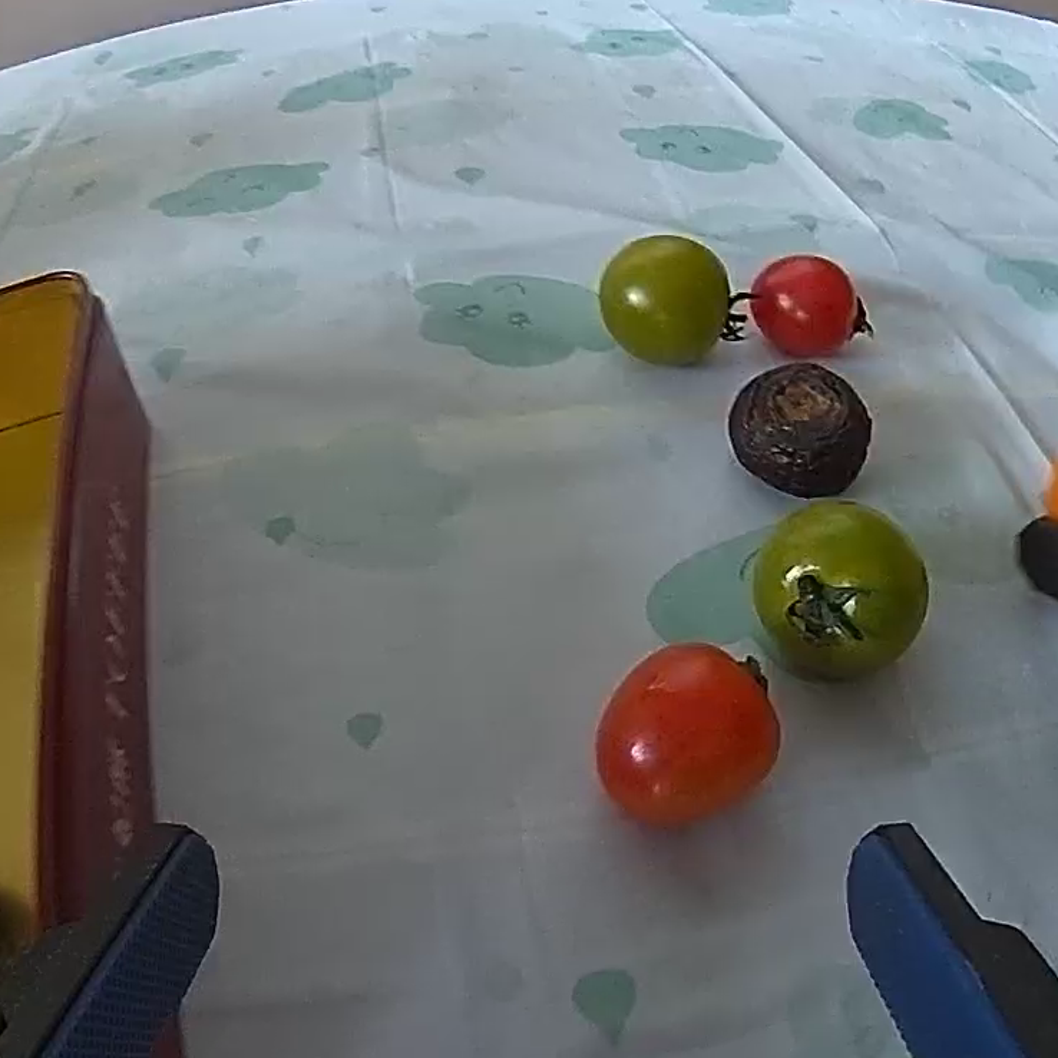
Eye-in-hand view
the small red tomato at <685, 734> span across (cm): 3
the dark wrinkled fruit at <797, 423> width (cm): 3
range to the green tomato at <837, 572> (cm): 17
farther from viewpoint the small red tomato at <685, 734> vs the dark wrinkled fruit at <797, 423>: dark wrinkled fruit
